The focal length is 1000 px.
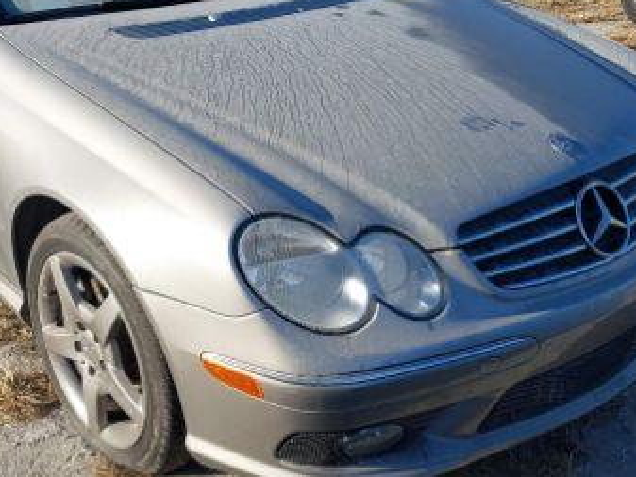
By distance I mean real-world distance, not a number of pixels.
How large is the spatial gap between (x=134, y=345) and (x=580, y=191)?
1.10m

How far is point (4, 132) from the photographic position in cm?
263

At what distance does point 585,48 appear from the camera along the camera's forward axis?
10.4 ft

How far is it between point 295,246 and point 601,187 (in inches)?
31.3

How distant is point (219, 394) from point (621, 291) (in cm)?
94

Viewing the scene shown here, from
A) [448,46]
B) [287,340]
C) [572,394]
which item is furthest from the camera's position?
[448,46]

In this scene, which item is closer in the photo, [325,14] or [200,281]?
[200,281]

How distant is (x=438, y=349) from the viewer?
2.08 metres

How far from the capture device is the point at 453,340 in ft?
6.86

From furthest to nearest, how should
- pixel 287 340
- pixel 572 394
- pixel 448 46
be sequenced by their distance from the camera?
pixel 448 46, pixel 572 394, pixel 287 340

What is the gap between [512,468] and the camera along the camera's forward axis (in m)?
2.64

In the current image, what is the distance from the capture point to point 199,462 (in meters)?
2.42

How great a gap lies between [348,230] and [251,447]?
1.70 ft

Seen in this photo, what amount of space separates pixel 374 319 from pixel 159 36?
1.21m

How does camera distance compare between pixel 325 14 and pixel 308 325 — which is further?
pixel 325 14

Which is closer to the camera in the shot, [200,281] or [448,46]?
[200,281]

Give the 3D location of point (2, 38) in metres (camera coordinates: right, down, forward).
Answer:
(-0.89, -0.56, 2.76)

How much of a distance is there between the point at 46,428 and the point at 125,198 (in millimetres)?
889

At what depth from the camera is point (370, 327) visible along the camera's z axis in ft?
6.77

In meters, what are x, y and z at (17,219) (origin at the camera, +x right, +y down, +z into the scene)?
(-0.81, -0.05, 2.68)

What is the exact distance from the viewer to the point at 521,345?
85.2 inches

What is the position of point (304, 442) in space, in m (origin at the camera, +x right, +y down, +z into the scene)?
(-0.03, 0.43, 2.14)

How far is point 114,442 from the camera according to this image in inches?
102
